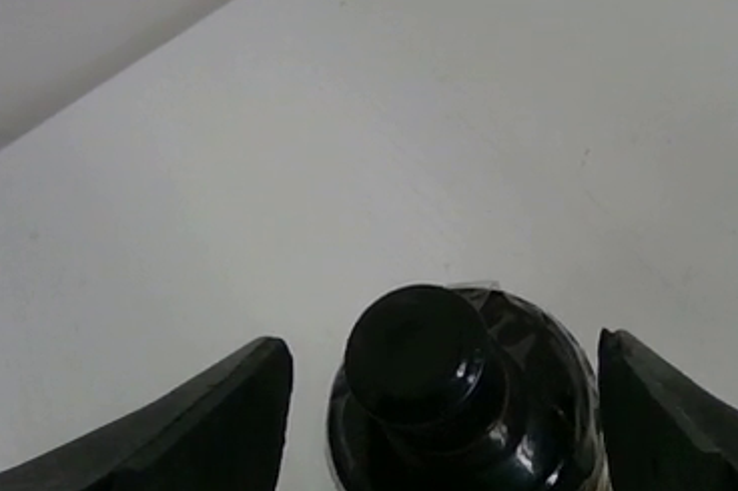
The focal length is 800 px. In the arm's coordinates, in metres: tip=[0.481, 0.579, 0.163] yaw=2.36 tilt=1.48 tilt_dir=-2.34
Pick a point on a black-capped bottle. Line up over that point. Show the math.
Black-capped bottle: at (464, 443)
Going straight down, the gripper lands at: (443, 350)
Error right in the picture ~ 0.004 m
Error up in the picture ~ -0.018 m
Picture right, in the arm's axes = (cos(yaw), sin(yaw)) = (cos(2.36), sin(2.36)) = (-0.710, 0.704)
Picture up, in the arm's axes = (-sin(yaw), cos(yaw)) = (-0.704, -0.710)
Move = error right * picture right + error up * picture up = 0.004 * (-0.710, 0.704) + (-0.018) * (-0.704, -0.710) = (0.010, 0.016) m
Goal = tip + move = (0.481, 0.579) + (0.010, 0.016) = (0.491, 0.595) m
Distance to move = sqrt(0.010**2 + 0.016**2) = 0.019 m
Lined up already (within 0.02 m)? 0.019 < 0.02, so yes
